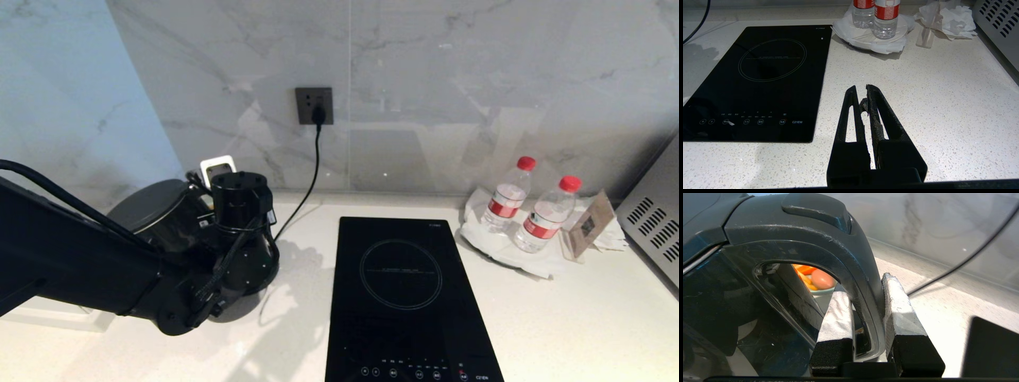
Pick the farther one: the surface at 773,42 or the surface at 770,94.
The surface at 773,42

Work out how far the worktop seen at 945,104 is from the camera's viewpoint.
36.7 cm

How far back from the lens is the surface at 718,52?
51.2 cm

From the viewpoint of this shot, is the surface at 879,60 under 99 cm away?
Yes

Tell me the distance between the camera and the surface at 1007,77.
41.3 cm

